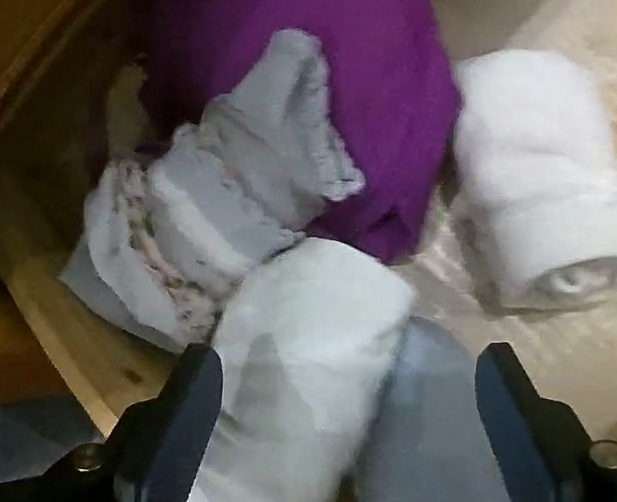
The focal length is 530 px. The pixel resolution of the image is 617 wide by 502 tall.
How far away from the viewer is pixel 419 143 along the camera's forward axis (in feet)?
0.524

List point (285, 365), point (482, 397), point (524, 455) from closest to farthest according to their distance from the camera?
point (524, 455)
point (482, 397)
point (285, 365)

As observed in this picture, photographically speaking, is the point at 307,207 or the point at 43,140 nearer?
the point at 307,207

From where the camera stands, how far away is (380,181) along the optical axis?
16.6 cm

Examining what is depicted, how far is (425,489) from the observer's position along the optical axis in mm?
148

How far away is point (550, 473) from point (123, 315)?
6.40 inches

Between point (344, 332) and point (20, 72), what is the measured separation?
106 mm

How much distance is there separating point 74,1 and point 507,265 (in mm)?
139

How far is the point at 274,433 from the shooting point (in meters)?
0.134

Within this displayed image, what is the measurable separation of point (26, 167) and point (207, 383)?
179 mm

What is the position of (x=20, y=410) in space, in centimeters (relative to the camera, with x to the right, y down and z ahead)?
(-12.2, 6.8, 19.0)

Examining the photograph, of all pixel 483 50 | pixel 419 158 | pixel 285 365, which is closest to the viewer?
pixel 285 365

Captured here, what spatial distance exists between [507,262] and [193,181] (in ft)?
0.328

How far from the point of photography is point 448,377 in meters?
0.159

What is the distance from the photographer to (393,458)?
0.154 meters

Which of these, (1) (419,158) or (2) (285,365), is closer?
(2) (285,365)

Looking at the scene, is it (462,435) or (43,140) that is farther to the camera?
(43,140)

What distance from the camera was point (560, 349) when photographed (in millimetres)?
184

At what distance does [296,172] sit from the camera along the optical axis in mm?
156

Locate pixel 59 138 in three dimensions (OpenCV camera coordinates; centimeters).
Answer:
(-12.3, -5.3, 23.3)

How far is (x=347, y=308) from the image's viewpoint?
0.483ft

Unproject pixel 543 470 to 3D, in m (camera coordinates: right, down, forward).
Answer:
(0.037, 0.036, 0.073)

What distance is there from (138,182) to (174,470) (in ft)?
0.319
